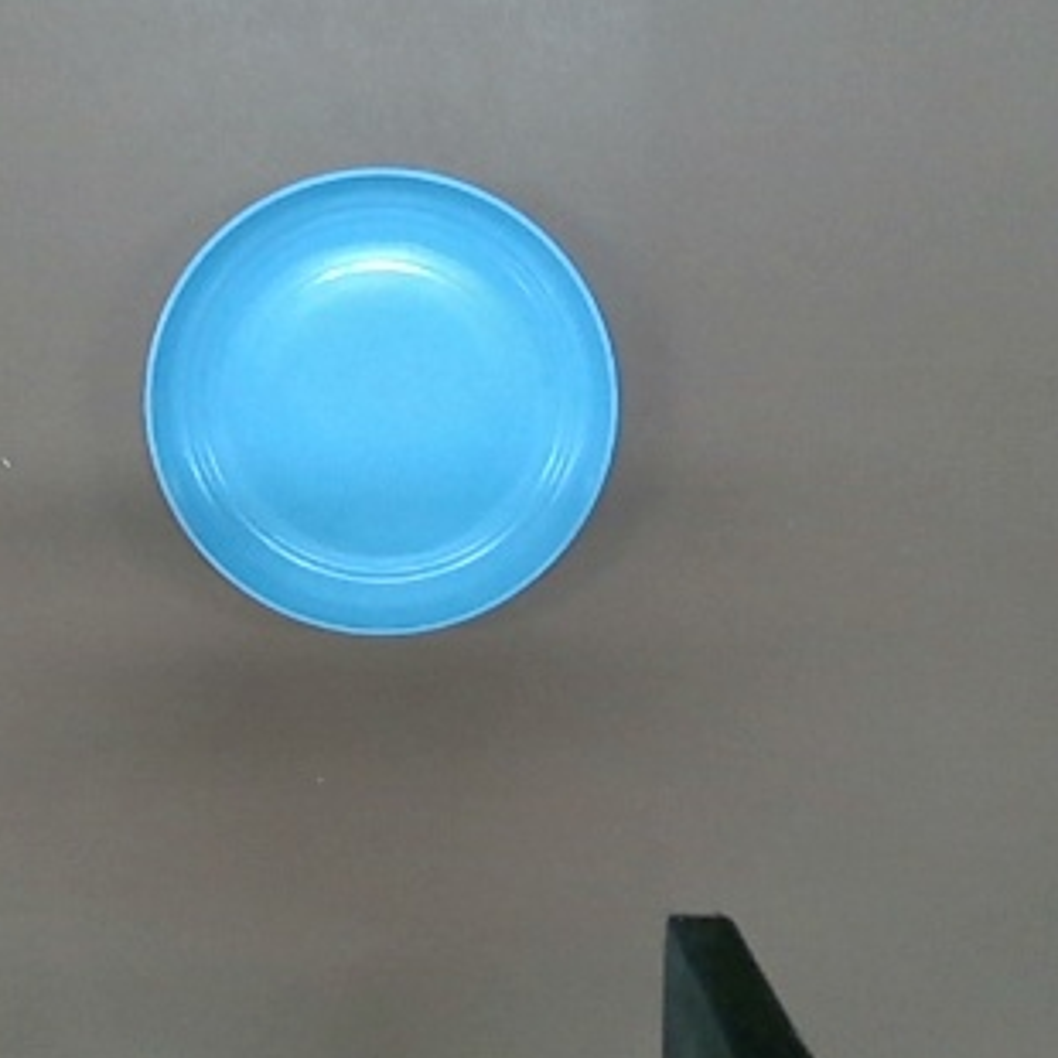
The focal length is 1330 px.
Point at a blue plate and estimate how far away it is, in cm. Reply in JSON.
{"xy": [387, 404], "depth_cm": 57.0}
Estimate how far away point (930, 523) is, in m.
0.58
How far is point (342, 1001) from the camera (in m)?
0.63
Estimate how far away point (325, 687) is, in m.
0.60
